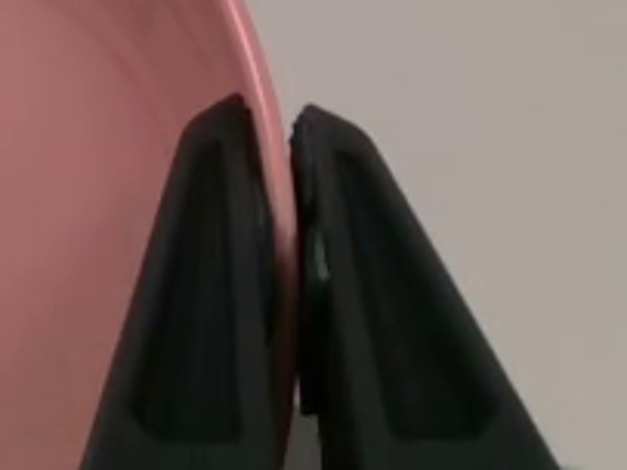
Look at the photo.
Need the closer of the spot at pixel (10, 255) and the spot at pixel (582, 81) to the camera. the spot at pixel (10, 255)
Need the closer of the spot at pixel (557, 354) and the spot at pixel (433, 125) to the camera. the spot at pixel (557, 354)
Need the closer of the spot at pixel (72, 394) and the spot at pixel (177, 230) to the camera. the spot at pixel (177, 230)
